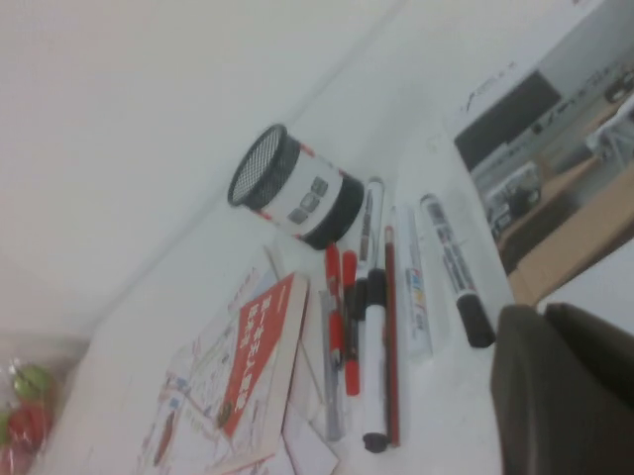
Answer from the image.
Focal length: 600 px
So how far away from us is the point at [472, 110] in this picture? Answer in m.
0.496 m.
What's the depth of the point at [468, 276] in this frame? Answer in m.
0.391 m.
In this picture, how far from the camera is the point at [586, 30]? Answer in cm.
42.3 cm.
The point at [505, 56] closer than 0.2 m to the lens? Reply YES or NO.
NO.
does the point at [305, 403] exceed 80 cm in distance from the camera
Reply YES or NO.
NO.
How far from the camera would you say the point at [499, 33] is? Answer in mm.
524 mm.
